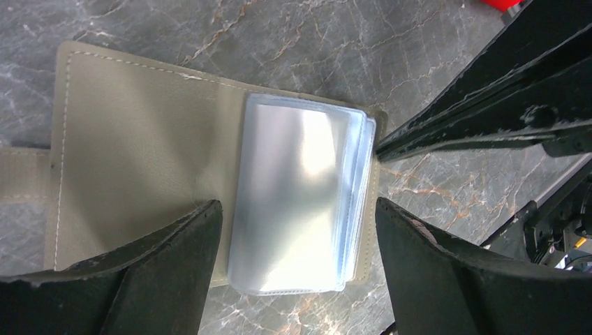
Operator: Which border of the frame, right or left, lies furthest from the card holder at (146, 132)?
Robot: right
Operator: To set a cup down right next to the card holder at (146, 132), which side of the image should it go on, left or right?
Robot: left
